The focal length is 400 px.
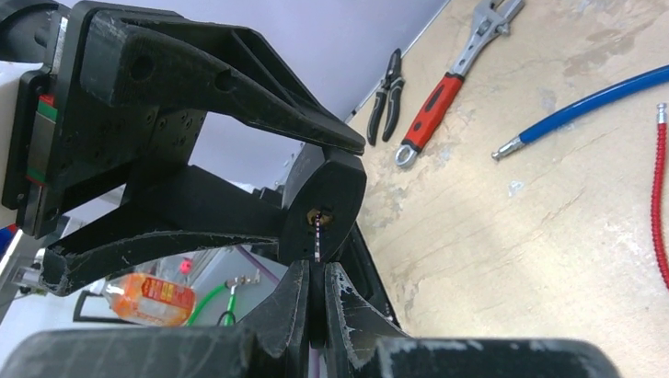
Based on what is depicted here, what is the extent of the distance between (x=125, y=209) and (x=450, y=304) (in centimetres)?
31.4

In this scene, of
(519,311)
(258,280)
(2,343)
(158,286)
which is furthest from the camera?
(2,343)

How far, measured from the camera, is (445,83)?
509 millimetres

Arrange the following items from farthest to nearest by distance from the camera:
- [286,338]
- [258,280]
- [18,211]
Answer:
1. [258,280]
2. [18,211]
3. [286,338]

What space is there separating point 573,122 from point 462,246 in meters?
0.152

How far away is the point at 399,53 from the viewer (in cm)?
64.5

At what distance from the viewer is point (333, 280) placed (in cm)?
11.4

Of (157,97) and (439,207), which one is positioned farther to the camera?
(439,207)

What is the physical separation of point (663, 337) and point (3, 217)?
1.169 feet

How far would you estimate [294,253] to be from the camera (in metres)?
0.182

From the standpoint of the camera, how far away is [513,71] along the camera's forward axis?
1.482 feet

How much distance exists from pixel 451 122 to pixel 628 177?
21.3 centimetres

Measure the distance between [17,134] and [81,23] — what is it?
0.042 metres

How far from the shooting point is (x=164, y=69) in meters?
0.118

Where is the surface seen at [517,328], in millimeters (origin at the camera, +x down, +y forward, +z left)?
(115, 327, -151)

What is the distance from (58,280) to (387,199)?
0.424m

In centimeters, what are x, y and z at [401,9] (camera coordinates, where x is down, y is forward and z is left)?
(-29.6, 67.1, -11.0)

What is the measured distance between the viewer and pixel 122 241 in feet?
0.495

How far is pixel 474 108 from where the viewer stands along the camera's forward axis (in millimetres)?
472

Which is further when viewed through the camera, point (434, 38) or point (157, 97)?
point (434, 38)

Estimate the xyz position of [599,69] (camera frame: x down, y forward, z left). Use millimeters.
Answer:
(-109, 371, -241)

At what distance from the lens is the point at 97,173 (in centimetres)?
14.1

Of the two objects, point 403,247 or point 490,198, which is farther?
point 403,247
